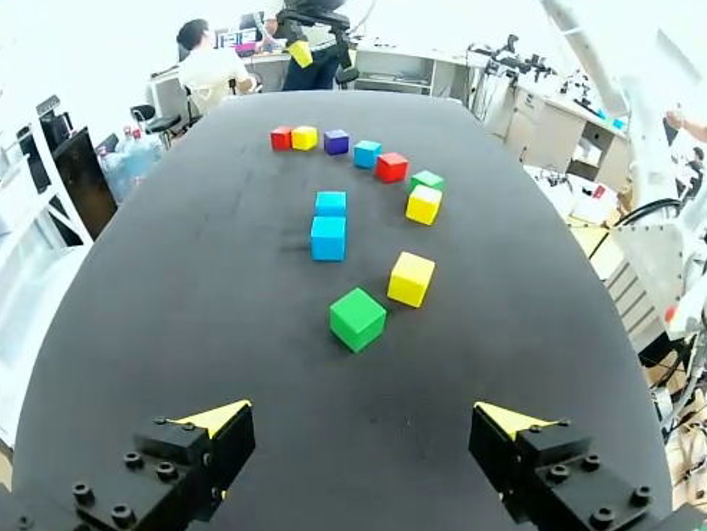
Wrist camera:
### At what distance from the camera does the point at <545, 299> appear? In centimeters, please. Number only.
27.0

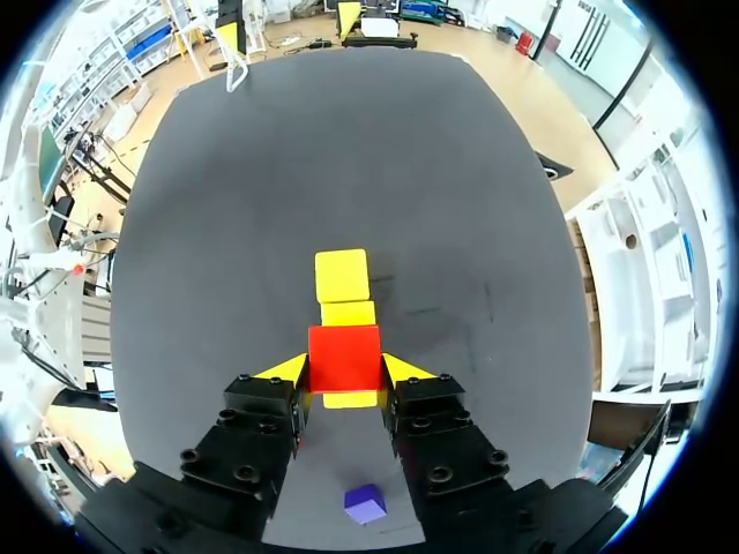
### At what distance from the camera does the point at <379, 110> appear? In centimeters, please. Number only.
29.8

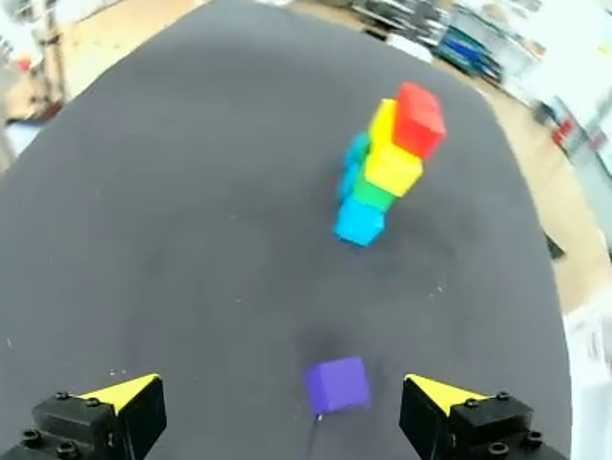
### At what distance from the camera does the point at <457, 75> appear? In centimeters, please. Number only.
303.8

